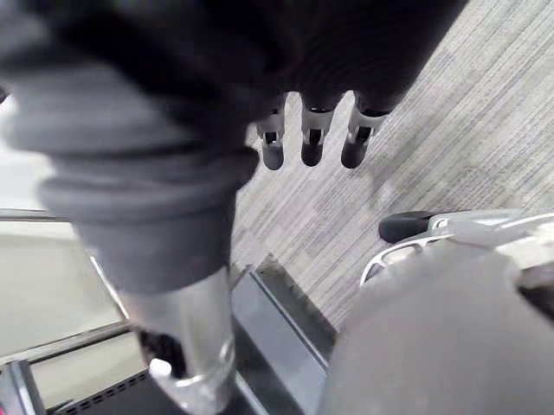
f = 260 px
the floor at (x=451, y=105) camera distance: 54.2 centimetres
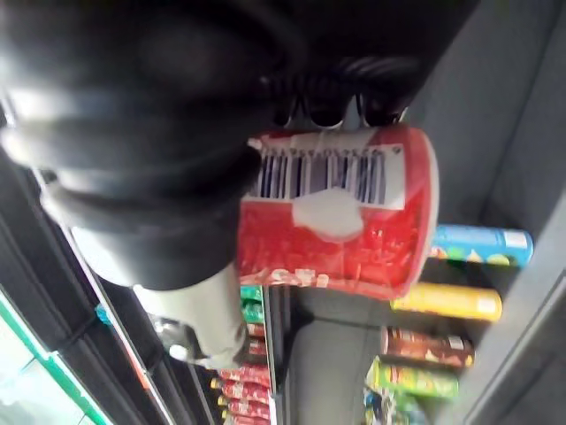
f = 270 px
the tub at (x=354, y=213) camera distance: 8.3 centimetres
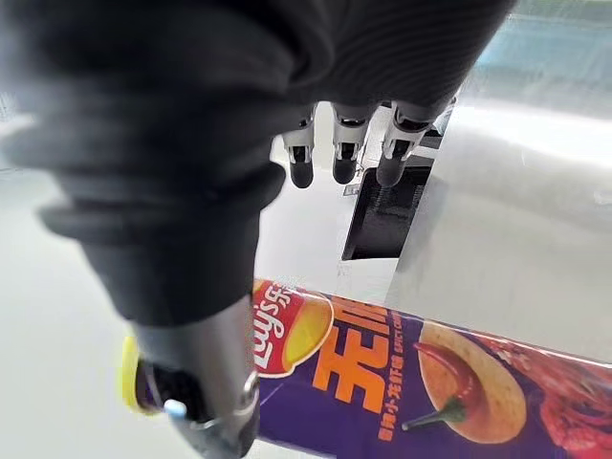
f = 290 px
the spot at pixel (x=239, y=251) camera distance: 6.3 centimetres
